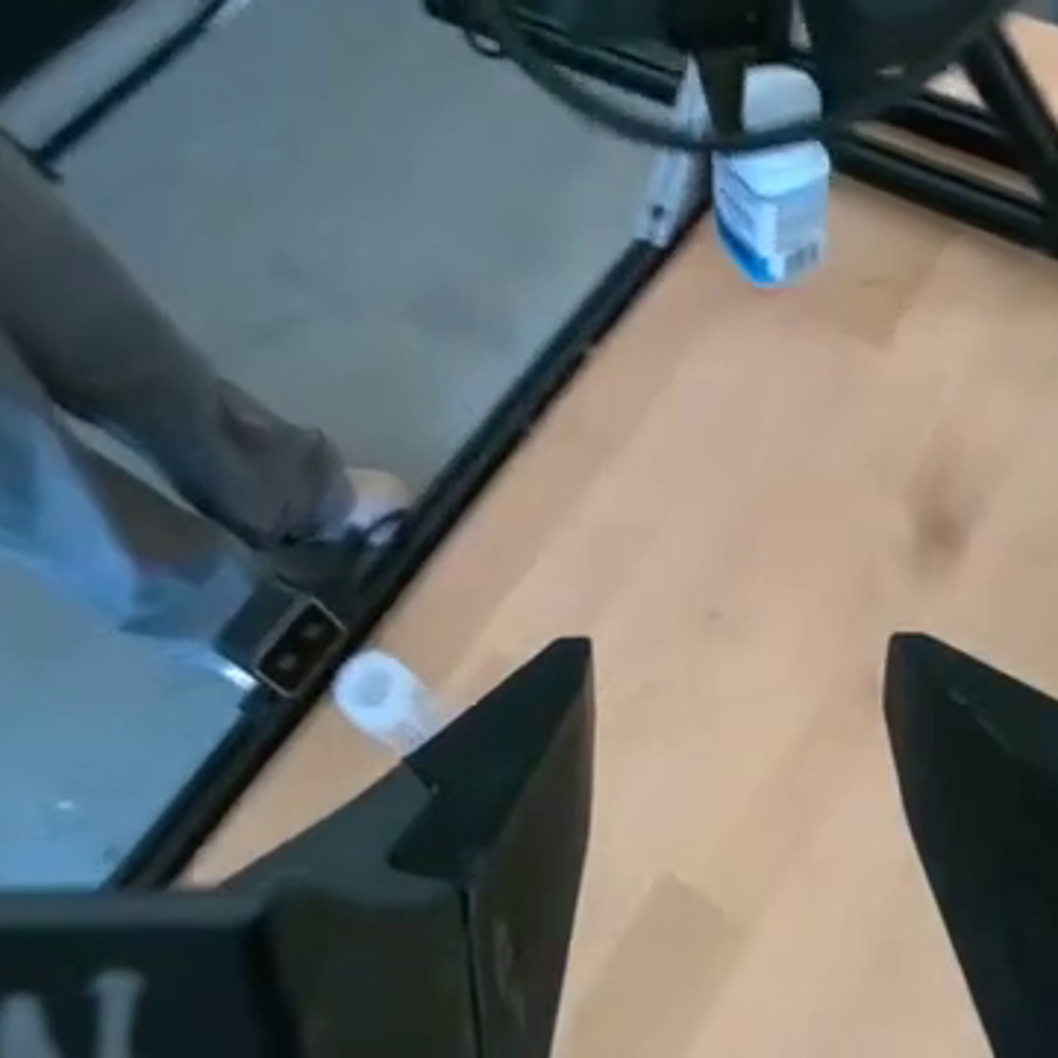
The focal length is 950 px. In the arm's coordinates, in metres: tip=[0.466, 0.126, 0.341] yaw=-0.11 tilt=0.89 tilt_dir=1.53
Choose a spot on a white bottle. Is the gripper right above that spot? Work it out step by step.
White bottle: pixel (386, 703)
Where the gripper would land: (757, 968)
Error right in the image: about -0.159 m
Error up in the image: about 0.101 m
Image right, in the arm's axes = (cos(yaw), sin(yaw)) = (cos(-0.11), sin(-0.11)) = (0.994, -0.110)
Image up, in the arm's axes = (-sin(yaw), cos(yaw)) = (0.110, 0.994)
Move = error right * image right + error up * image up = -0.159 * (0.994, -0.110) + 0.101 * (0.110, 0.994) = (-0.147, 0.118) m
Target = tip + move = (0.466, 0.126) + (-0.147, 0.118) = (0.319, 0.244) m
Distance to move = sqrt((-0.147)^2 + 0.118^2) = 0.189 m
Lined up (within 0.02 m)? 0.189 >= 0.02, so no
